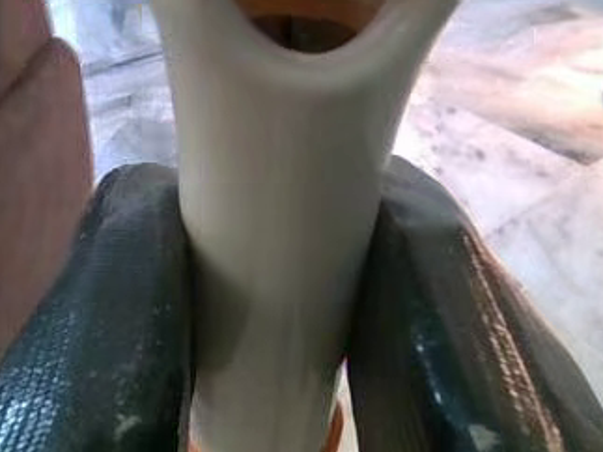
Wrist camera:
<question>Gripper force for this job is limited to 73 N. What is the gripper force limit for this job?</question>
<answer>73 N</answer>
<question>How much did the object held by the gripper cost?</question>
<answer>The photo can't tell us what the held object cost.</answer>
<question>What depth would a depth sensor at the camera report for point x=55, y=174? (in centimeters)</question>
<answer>95.8 cm</answer>
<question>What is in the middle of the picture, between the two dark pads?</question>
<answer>A pale, smooth object with a flared top</answer>
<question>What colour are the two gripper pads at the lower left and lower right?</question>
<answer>The gripper pads are black or dark grey.</answer>
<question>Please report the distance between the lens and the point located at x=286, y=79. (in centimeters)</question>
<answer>6.2 cm</answer>
